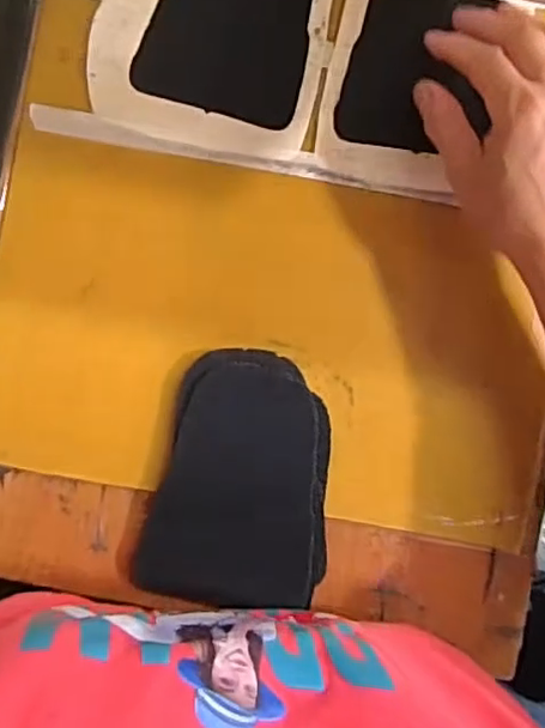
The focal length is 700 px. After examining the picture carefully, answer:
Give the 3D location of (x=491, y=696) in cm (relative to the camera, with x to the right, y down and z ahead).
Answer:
(9.9, 15.1, 33.4)

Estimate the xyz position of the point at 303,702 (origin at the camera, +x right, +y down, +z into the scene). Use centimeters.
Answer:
(1.1, 13.0, 27.4)

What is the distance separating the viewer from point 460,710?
305 millimetres

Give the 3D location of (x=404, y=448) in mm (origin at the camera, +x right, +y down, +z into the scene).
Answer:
(78, 50, 430)

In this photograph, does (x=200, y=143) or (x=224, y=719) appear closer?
(x=224, y=719)

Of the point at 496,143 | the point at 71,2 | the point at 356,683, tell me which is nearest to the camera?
the point at 356,683

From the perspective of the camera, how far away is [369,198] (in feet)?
1.399

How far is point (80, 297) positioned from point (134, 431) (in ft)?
0.286

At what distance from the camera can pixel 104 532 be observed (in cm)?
41.8

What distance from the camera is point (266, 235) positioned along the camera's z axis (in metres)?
0.397

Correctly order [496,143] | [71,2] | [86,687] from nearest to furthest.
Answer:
[86,687]
[496,143]
[71,2]

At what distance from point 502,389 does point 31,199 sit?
0.307m

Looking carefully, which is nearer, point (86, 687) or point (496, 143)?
point (86, 687)

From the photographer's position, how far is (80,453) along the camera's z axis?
416 millimetres

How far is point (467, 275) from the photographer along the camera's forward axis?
0.430 m

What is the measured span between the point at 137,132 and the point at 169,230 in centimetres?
6.3

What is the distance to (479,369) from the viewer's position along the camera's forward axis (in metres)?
0.437

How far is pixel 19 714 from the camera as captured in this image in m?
0.232

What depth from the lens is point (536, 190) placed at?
0.363 m

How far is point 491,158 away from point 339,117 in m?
0.100

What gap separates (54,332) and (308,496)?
0.179m

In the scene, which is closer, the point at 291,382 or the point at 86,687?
the point at 86,687

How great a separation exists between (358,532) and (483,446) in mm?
93
